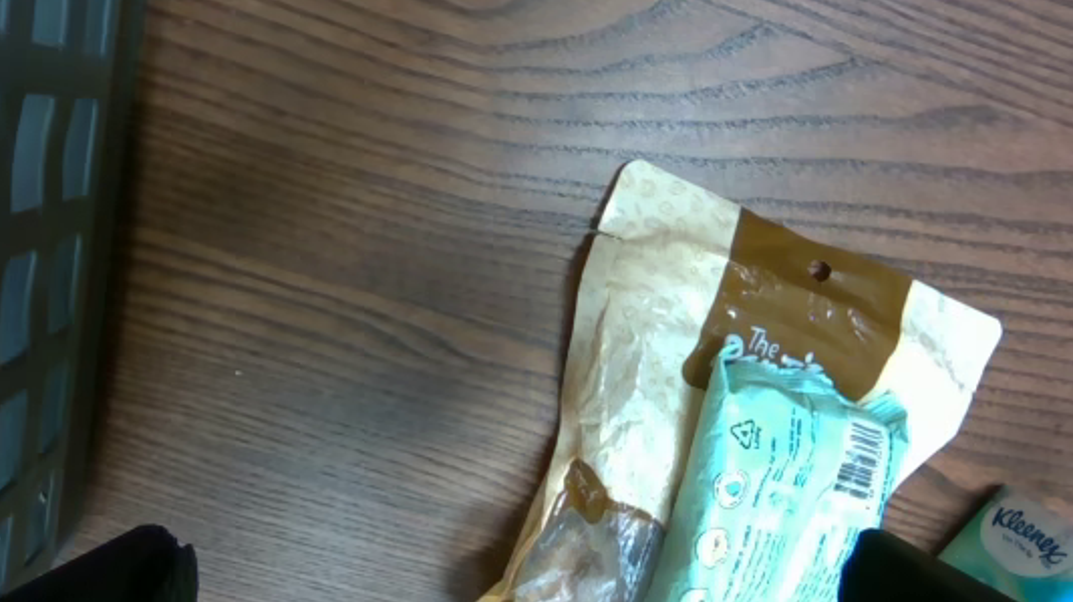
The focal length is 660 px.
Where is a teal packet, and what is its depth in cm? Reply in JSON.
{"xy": [800, 452], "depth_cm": 20.5}
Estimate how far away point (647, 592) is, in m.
0.21
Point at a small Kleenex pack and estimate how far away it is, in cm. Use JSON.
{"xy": [1019, 546], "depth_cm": 23.2}
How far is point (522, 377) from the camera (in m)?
0.24
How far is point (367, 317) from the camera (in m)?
0.23
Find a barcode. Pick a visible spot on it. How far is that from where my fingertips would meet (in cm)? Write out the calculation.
Where the fingertips would meet: at (489, 565), depth ≈ 9.5 cm
Barcode: at (866, 439), depth ≈ 21.4 cm
Ahead = object depth - fingertip depth = 21.4 - 9.5 = 11.9 cm
Right of the fingertips ≈ 12.3 cm
Down from the fingertips ≈ 0.1 cm
Straight-line distance = sqrt(ahead^2 + right^2 + down^2) = sqrt(11.9^2 + 12.3^2 + 0.1^2) = 17.1 cm
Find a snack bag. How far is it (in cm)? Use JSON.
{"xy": [709, 282], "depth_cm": 21.4}
